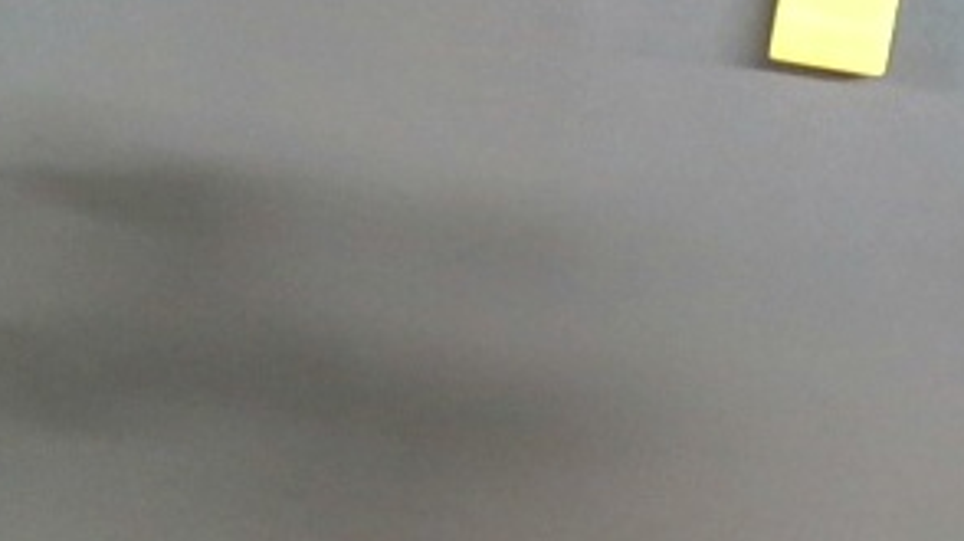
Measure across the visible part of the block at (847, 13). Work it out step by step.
Real size: about 5.4 cm
Endpoints: (771, 1), (897, 22)
Apparent size = sqrt((897 - 771)^2 + (22 - 1)^2) = 128 px
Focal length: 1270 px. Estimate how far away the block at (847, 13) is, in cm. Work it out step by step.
Distance = focal length * real size / apparent size = 1270 * 5.4 / 128 = 53.6 cm
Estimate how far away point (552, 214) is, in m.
0.603
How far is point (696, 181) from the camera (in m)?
0.598
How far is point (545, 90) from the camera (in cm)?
59.4
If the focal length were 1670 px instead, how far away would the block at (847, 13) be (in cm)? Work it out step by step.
Distance = focal length * real size / apparent size = 1670 * 5.4 / 128 = 70.5 cm
